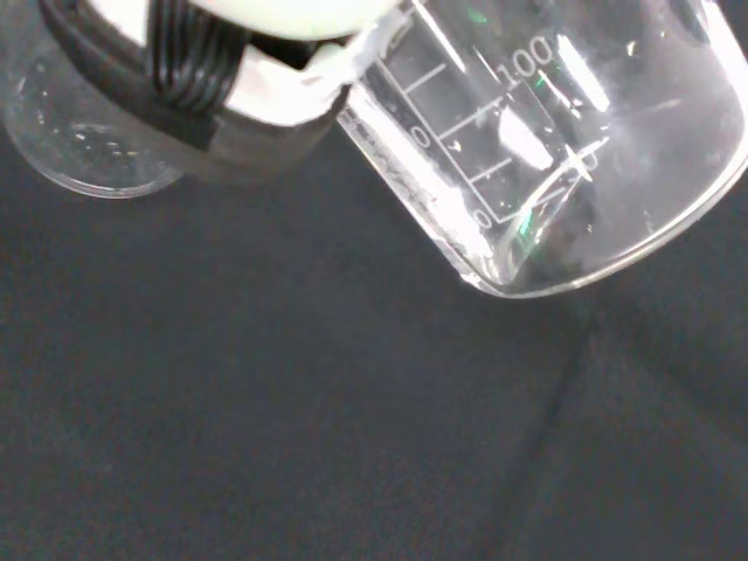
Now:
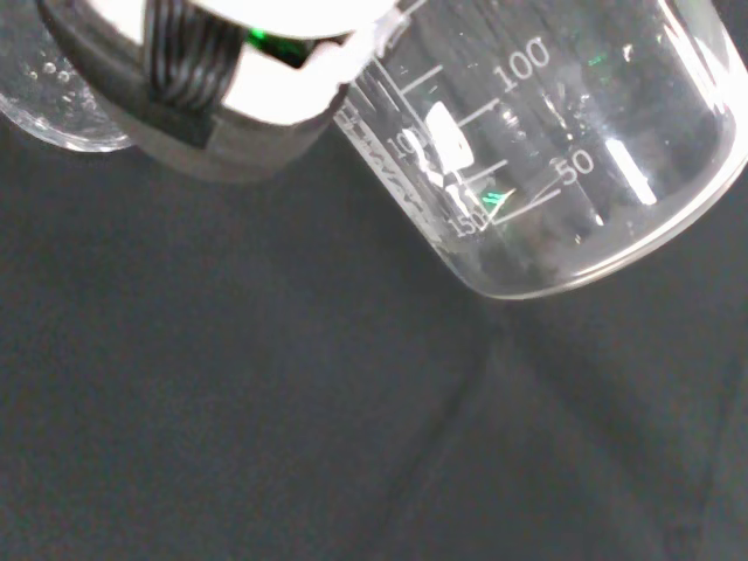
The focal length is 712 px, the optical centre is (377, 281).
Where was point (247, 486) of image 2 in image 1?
[349, 519]
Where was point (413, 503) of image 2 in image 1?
[541, 524]
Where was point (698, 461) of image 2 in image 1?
out of view
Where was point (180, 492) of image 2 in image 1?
[278, 530]
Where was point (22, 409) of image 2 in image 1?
[107, 458]
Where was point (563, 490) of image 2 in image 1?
[722, 495]
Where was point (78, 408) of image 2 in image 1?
[162, 451]
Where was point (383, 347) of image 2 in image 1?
[476, 357]
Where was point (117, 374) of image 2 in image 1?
[197, 413]
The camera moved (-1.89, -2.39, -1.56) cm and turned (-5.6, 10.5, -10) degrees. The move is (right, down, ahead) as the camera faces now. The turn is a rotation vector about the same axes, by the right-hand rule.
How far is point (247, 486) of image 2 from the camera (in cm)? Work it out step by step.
Match in image 1: (349, 519)
Lens distortion: small
With the camera's turn undone = (349, 519) rotated by (5.6, -10.5, 10) degrees = (184, 430)
Shift in x = 184 - 247 = -63 px
Pixels from centre = 184 - 377 = -193 px
Depth = (focal length * move right - pixels from centre * move ahead) / shift = (712 * (-1.89) - (-193) * (-1.56)) / (-63) = (-1345.68 - 301.08) / (-63) = -1646.76 / (-63) = 26.1 cm
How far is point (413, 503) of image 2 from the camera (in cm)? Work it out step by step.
Match in image 1: (541, 524)
Lens distortion: small
With the camera's turn undone = (541, 524) rotated by (5.6, -10.5, 10) degrees = (369, 457)
Shift in y = 457 - 503 = -46 px
Pixels from centre = 457 - 281 = 176 px
Depth = (focal length * move down - pixels from centre * move ahead) / shift = (712 * (-2.39) - 176 * (-1.56)) / (-46) = (-1701.68 - (-274.56)) / (-46) = -1427.12 / (-46) = 31.0 cm
